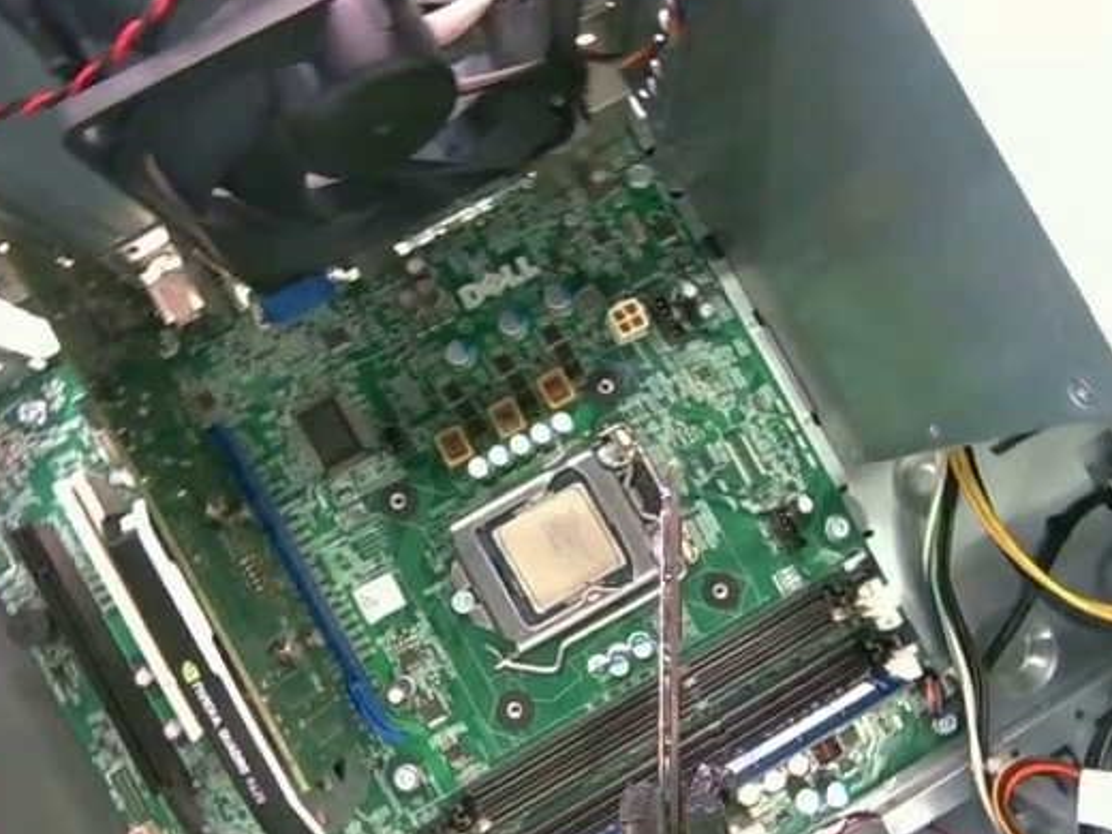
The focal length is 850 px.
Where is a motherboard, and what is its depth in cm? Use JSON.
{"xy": [315, 542], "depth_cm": 26.6}
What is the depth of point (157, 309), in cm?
25.3
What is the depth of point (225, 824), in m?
0.258
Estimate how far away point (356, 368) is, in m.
0.269
